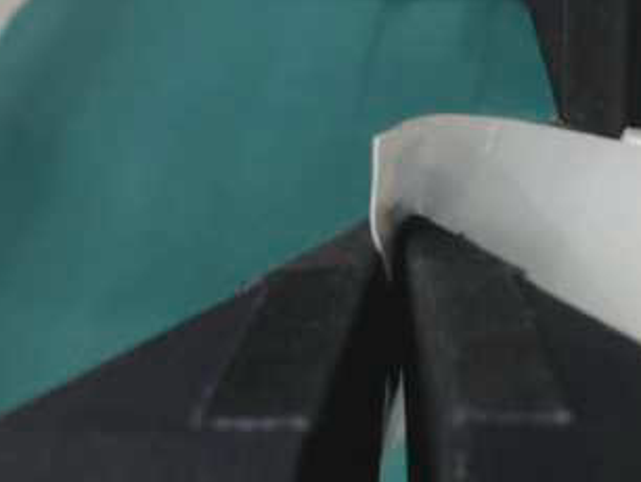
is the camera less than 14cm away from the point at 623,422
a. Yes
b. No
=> a
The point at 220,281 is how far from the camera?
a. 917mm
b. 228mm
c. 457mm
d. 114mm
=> c
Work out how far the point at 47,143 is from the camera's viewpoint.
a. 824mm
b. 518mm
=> b
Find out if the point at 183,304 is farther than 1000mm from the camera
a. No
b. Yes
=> a
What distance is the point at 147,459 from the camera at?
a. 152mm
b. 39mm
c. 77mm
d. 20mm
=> c
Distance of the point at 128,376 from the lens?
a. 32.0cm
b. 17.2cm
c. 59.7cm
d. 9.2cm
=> d
